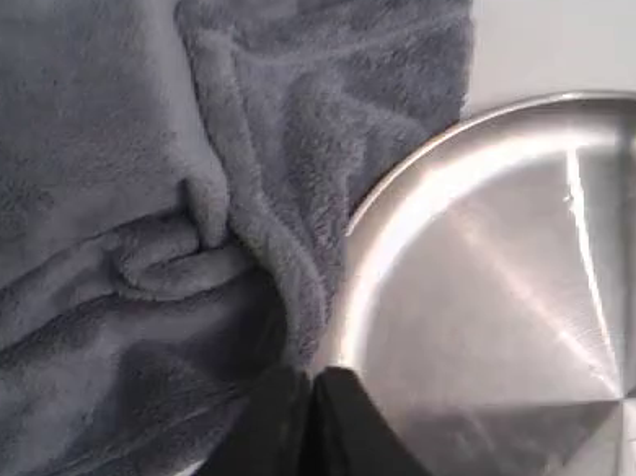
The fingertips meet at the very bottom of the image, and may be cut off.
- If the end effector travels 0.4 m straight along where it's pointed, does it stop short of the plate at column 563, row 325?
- no
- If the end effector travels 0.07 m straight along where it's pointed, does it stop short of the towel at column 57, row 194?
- yes
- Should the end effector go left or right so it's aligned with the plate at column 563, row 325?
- right
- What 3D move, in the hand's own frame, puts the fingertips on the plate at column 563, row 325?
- right 0.109 m, down 0.075 m, forward 0.199 m
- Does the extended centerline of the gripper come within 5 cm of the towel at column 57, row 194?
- no
